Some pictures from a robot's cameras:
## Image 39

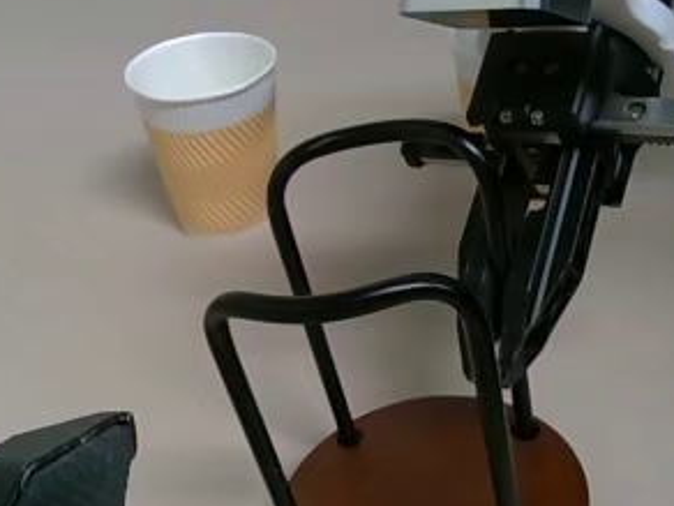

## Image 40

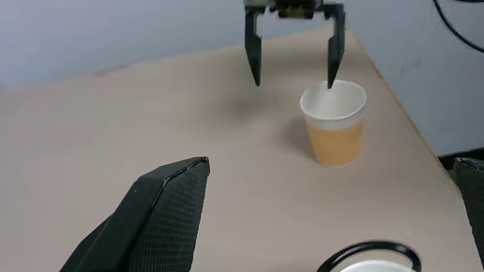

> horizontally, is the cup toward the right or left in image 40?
right
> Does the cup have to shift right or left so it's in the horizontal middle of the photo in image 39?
right
